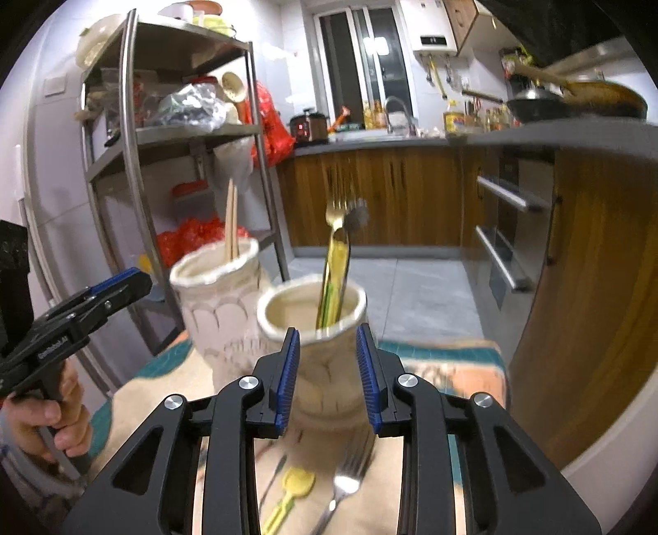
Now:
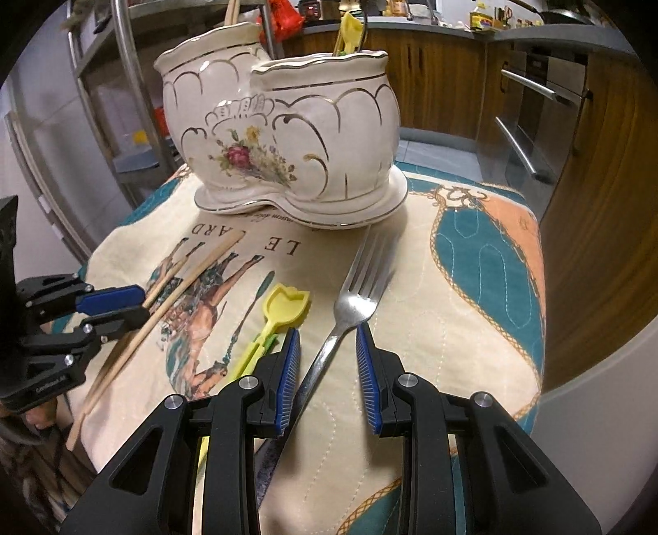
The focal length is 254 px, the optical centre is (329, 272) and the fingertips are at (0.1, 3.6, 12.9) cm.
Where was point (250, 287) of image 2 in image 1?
[269, 466]
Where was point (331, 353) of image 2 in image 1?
[332, 511]
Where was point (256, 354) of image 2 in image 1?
[280, 515]
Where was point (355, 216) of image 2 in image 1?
[344, 422]
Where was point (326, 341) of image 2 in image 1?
[329, 503]
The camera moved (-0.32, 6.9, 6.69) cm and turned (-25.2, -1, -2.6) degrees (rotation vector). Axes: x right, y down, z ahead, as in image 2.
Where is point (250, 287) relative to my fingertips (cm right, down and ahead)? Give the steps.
In image 1: (269, 466)
Lens distortion: too large to triangulate
Estimated depth ≈ 15.9 cm
Right of the camera ≈ -5.1 cm
Down from the camera ≈ 1.0 cm
Offset = (right, down, depth) − fingertips = (-5.1, 1.0, 15.9) − (0.1, 3.6, 12.9) = (-5.2, -2.6, 3.0) cm
Between the fingers? no
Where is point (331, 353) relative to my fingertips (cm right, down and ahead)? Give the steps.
In image 1: (332, 511)
Lens distortion: too large to triangulate
Estimated depth ≈ 12.5 cm
Right of the camera ≈ 0.1 cm
Down from the camera ≈ 4.2 cm
Offset = (right, down, depth) − fingertips = (0.1, 4.2, 12.5) − (0.1, 3.6, 12.9) = (0.0, 0.6, -0.4) cm
Between the fingers? yes
